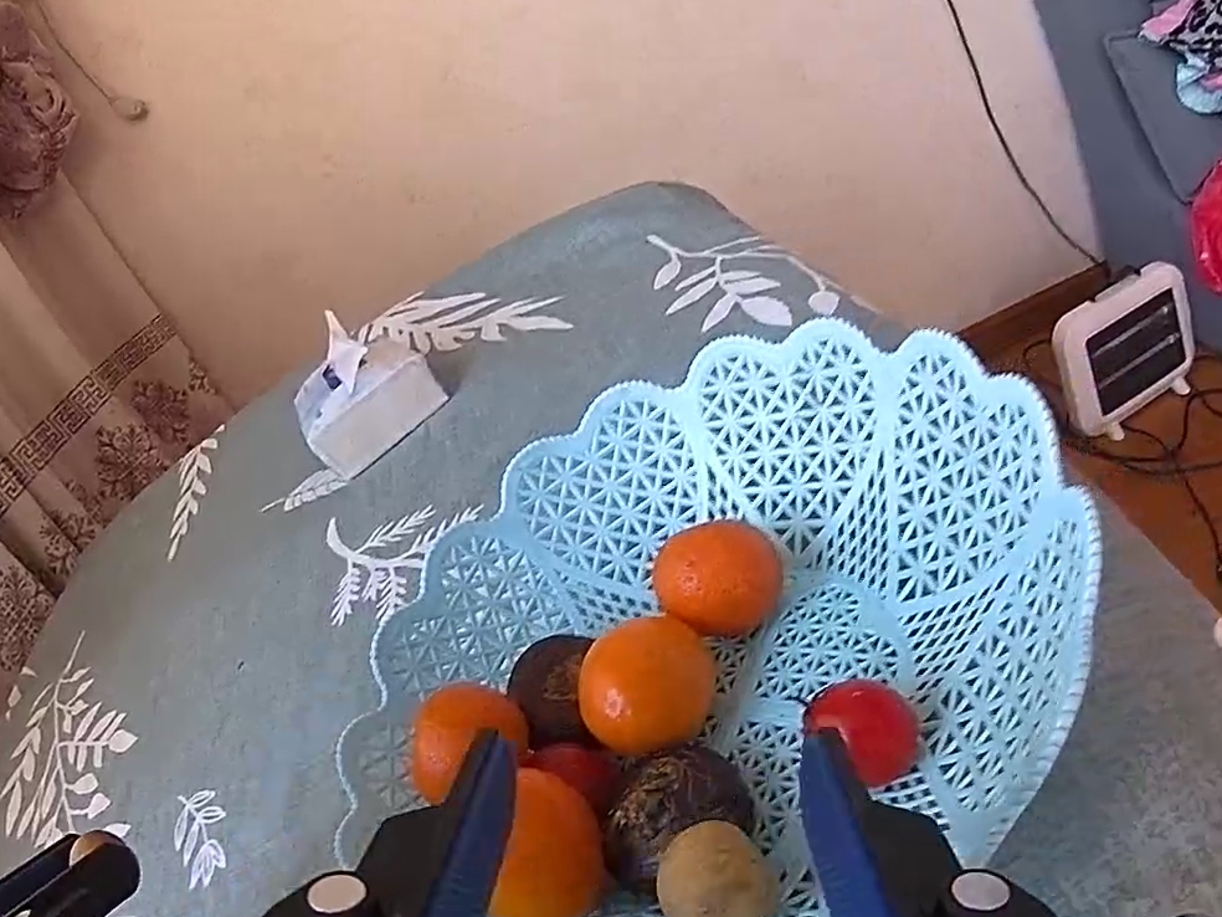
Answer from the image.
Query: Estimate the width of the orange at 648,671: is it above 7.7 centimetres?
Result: No
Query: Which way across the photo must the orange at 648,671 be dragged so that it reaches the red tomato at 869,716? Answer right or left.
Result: Right
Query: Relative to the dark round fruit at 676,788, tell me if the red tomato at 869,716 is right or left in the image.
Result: Right
